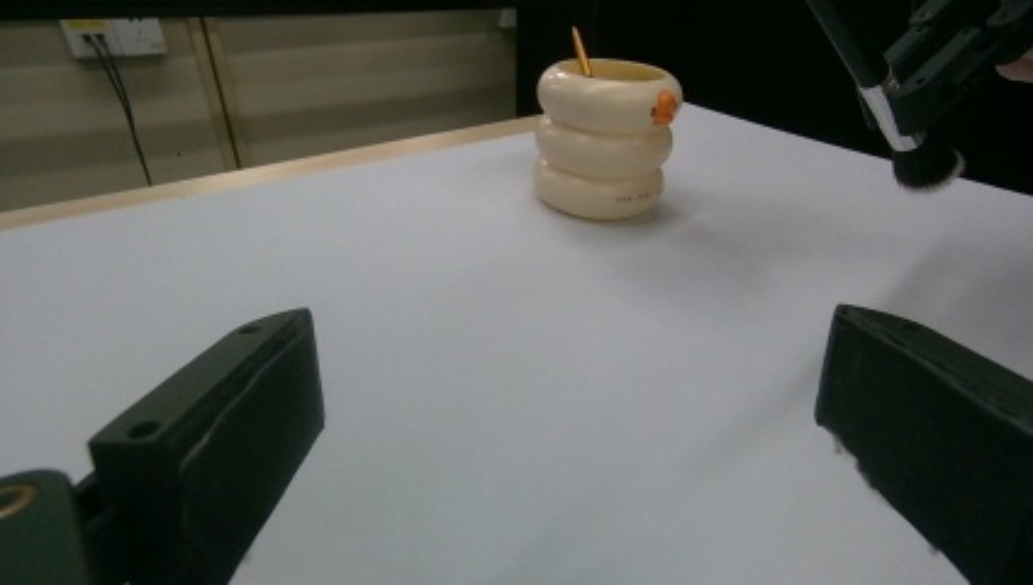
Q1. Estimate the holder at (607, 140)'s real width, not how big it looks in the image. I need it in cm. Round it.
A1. 9 cm.

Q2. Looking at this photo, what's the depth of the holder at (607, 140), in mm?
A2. 359 mm.

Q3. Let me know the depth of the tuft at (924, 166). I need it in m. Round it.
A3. 0.24 m.

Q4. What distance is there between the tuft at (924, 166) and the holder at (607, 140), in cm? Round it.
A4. 18 cm.

